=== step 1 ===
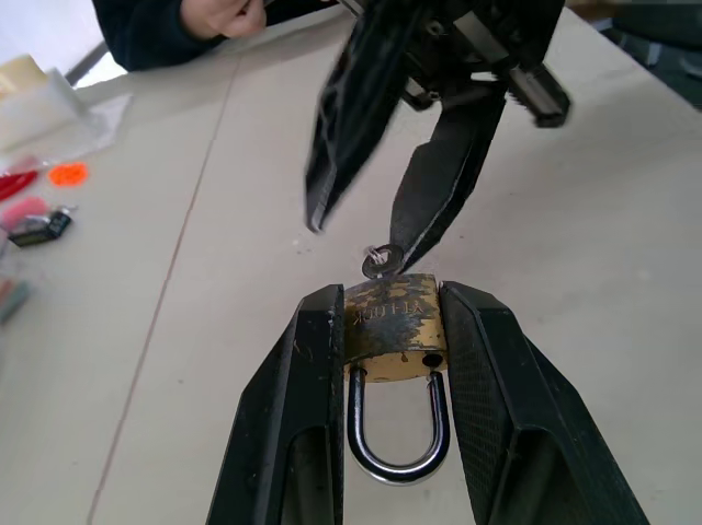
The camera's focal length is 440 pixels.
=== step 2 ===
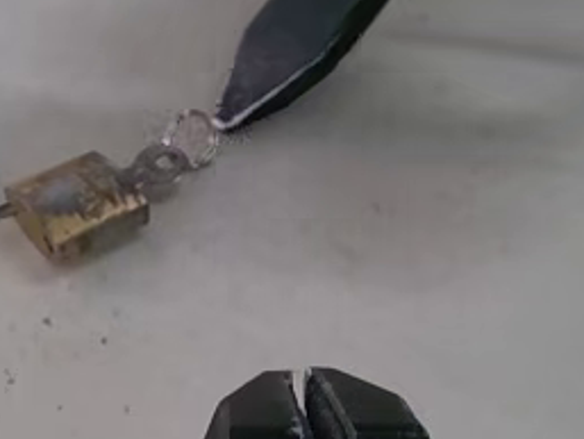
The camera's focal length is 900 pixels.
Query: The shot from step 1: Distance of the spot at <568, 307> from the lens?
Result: 0.212 m
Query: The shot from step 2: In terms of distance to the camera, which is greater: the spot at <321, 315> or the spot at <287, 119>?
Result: the spot at <287, 119>
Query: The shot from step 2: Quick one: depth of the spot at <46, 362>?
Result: 0.168 m
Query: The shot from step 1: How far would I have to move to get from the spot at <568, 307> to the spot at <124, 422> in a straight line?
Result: 0.244 m
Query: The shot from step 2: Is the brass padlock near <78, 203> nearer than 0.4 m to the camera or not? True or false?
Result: true
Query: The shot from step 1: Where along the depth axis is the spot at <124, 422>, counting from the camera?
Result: 0.241 m
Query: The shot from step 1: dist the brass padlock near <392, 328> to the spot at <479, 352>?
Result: 0.023 m
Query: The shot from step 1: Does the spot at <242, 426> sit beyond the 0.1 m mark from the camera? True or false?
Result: false
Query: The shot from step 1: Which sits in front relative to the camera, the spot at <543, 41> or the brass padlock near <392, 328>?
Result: the brass padlock near <392, 328>
